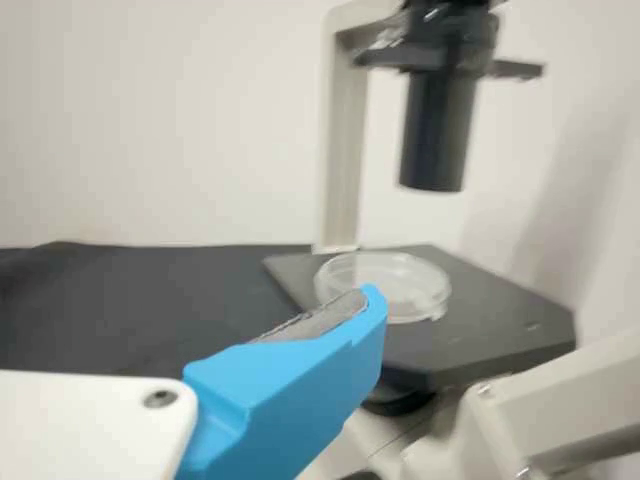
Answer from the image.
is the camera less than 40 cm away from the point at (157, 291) No
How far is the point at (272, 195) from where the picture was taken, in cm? About 95.8 cm
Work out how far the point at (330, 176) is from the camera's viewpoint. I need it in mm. About 412 mm
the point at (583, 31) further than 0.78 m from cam No
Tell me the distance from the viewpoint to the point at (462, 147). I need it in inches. About 10.6 in
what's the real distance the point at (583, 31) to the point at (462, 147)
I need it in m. About 0.367 m
